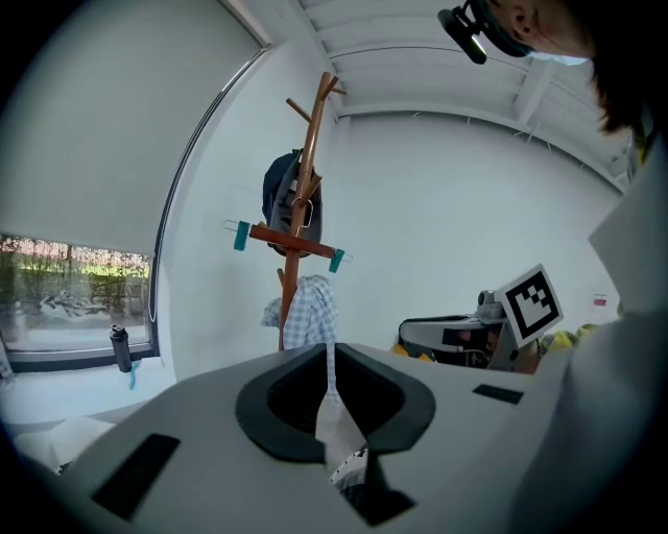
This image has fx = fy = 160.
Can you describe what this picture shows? A fisheye view from a gripper shows a white-walled room with a wooden stand holding a dark bag and checked fabric, a window with a bottle on its sill, and part of a person at the upper right.
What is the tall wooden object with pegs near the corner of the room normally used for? Hanging coats and bags
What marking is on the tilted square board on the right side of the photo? It has a black square border with a blocky black-and-white pattern inside, like a fiducial marker.
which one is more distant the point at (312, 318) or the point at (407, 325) point at (312, 318)
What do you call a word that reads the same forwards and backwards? A palindrome
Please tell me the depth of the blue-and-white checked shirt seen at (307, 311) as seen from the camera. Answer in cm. 35.9
